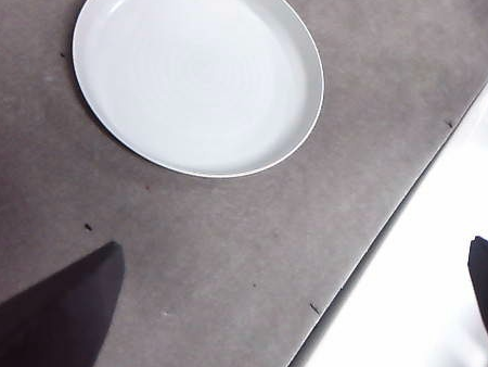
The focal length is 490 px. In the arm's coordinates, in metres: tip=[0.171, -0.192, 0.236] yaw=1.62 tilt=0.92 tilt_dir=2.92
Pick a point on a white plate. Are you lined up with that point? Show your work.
White plate: at (197, 64)
Spot straight below the gripper: (181, 349)
Gap right in the picture ≈ -0.012 m (as if seen from straight overhead; perspective puts the point's pixel right of the landing spot)
Gap up in the picture ≈ 0.201 m
Picture right, in the arm's axes = (cos(yaw), sin(yaw)) = (cos(1.62), sin(1.62)) = (-0.049, 0.999)
Picture up, in the arm's axes = (-sin(yaw), cos(yaw)) = (-0.999, -0.049)
Move = gap right × picture right + gap up × picture up = -0.012 × (-0.049, 0.999) + 0.201 × (-0.999, -0.049) = (-0.200, -0.022) m
Goal = tip + move = (0.171, -0.192) + (-0.200, -0.022) = (-0.029, -0.214) m
Length of the move = √((-0.200)² + (-0.022)²) = 0.201 m
Lined up (within 0.02 m)? 0.201 ≥ 0.02, so no
